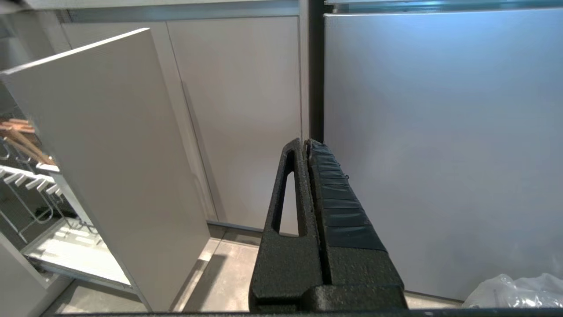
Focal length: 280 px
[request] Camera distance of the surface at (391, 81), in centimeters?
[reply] 50.1 centimeters
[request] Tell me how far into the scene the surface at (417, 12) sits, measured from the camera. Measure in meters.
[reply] 0.443 meters
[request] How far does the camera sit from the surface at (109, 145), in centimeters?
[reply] 52.8 centimeters
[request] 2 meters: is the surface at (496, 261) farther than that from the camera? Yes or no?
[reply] No
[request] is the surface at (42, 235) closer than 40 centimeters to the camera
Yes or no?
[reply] No
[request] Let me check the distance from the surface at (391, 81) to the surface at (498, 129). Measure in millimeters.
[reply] 209 millimeters
